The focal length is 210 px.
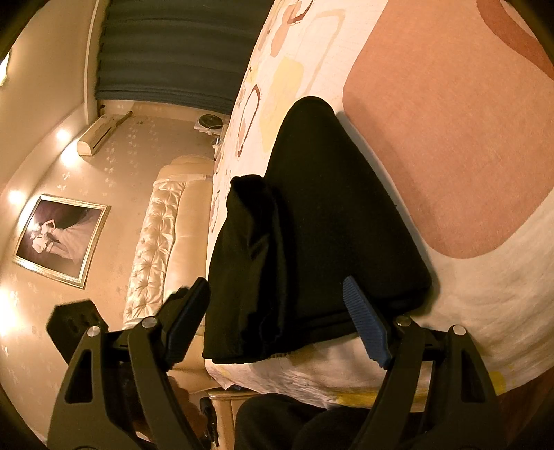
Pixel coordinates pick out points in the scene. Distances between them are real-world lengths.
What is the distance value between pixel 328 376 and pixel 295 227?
0.124 m

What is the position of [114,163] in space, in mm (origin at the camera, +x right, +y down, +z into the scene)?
(-1955, -723, 1949)

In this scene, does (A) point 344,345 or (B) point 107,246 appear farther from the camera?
(B) point 107,246

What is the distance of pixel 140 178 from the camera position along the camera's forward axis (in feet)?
6.437

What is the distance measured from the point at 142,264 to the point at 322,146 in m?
1.528

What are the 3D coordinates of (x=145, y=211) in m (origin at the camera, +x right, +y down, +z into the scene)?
(-1.250, -0.110, 1.762)

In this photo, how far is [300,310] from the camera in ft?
0.473

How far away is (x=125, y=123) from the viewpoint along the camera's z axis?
244.6 centimetres

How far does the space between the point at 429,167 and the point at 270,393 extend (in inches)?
19.16

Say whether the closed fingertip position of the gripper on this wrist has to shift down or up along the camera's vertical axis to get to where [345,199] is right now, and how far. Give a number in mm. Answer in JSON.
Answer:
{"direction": "up", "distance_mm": 50}

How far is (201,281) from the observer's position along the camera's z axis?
0.101 meters

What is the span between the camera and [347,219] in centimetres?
11.6

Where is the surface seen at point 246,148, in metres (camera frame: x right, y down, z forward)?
(-0.088, -0.214, 0.581)

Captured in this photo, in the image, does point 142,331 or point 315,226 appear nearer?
point 142,331

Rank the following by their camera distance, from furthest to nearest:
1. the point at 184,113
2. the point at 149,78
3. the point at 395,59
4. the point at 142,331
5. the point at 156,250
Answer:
1. the point at 184,113
2. the point at 149,78
3. the point at 156,250
4. the point at 395,59
5. the point at 142,331

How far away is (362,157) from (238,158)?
633 mm

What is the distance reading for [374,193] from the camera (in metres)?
0.107

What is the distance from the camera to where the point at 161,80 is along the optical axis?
7.294 feet

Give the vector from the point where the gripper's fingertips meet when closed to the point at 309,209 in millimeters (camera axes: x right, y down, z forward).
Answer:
(21, -46, 16)

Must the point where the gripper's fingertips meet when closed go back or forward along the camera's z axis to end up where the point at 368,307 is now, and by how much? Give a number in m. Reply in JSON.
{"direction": "back", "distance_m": 0.053}

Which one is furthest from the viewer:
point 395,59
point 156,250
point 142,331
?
point 156,250

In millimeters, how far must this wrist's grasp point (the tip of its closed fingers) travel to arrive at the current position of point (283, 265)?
37

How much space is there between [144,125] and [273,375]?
137.67 inches

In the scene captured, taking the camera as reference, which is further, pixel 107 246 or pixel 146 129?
pixel 146 129

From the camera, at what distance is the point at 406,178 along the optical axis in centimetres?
10.0

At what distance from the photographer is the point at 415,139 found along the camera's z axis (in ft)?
0.305

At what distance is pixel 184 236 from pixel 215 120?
6.437 feet
